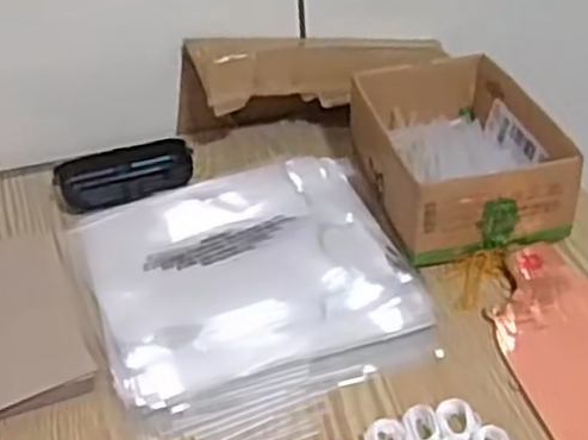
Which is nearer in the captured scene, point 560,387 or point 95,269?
point 560,387

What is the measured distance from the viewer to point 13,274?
2.110ft

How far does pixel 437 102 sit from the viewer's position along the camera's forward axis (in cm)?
75.5

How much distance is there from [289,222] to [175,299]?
108mm

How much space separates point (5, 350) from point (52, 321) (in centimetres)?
3.9

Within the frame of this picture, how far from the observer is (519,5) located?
107.5 centimetres

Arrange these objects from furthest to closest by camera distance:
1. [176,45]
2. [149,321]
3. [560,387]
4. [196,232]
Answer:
[176,45]
[196,232]
[149,321]
[560,387]

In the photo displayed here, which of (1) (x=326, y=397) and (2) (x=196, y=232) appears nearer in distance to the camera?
(1) (x=326, y=397)

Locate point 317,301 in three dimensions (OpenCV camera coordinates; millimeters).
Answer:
(16, 56, 600)

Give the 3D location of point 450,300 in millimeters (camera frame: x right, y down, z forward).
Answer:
(109, 56, 601)

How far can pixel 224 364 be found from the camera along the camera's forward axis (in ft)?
1.84

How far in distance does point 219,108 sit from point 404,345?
277 mm

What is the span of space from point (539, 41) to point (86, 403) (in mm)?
768

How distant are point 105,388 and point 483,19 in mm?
748

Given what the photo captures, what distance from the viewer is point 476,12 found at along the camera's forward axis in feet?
3.61

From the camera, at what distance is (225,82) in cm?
74.2

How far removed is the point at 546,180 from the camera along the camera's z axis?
606mm

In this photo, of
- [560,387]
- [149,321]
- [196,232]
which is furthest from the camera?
[196,232]

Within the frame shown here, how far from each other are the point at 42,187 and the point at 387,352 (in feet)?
1.14

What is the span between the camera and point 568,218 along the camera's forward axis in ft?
2.05

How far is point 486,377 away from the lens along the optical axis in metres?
0.54

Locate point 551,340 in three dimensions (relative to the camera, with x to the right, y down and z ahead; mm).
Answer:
(169, 79, 565)

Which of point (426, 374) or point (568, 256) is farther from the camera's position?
point (568, 256)
